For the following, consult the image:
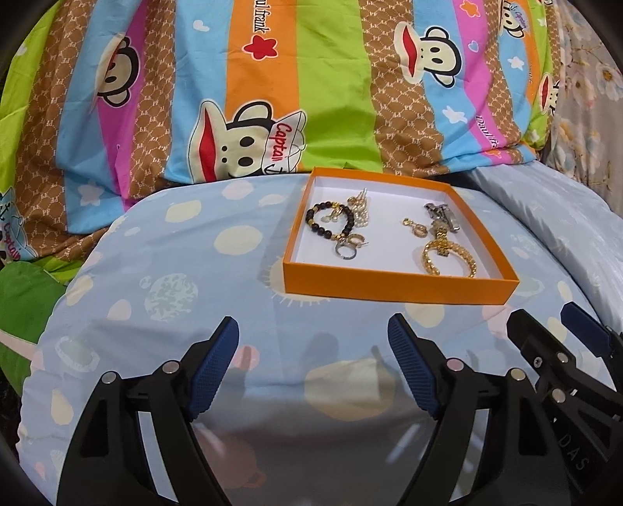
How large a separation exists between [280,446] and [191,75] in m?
0.514

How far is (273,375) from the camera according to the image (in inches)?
5.23

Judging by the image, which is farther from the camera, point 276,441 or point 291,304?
point 291,304

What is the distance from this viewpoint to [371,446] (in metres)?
0.098

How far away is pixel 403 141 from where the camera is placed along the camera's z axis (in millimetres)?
392

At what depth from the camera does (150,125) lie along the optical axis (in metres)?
0.368

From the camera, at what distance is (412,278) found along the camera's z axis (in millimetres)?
163

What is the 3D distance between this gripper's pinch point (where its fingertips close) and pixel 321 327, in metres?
0.037

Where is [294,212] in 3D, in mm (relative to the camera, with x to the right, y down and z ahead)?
(-19, -48, 280)

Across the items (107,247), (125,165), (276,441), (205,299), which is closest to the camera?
(276,441)

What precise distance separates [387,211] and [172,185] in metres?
0.366

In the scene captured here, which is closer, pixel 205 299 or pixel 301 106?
pixel 205 299

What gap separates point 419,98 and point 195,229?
0.501 m

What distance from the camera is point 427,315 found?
6.59 inches

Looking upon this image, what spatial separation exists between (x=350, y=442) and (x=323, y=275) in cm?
11.4

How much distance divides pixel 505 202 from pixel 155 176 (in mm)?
641

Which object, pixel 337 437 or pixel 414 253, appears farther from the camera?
pixel 414 253

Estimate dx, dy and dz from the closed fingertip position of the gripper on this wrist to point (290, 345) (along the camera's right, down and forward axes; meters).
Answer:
(-0.014, 0.027, 0.020)

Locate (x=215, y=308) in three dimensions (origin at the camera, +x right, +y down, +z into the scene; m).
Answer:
(-0.074, 0.043, 0.171)

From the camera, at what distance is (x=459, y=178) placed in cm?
41.4

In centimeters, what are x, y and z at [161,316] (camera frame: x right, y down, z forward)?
(-12.0, 5.1, 16.0)

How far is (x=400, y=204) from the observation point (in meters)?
0.308

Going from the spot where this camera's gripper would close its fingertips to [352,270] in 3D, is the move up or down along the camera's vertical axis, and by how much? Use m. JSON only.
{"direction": "up", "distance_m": 0.023}

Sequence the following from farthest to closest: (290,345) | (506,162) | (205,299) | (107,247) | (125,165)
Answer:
1. (506,162)
2. (125,165)
3. (107,247)
4. (205,299)
5. (290,345)

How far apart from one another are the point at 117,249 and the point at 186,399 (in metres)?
0.262

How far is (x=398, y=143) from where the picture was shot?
15.61 inches

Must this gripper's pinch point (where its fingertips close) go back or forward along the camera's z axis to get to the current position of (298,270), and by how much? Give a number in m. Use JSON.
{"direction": "forward", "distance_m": 0.040}
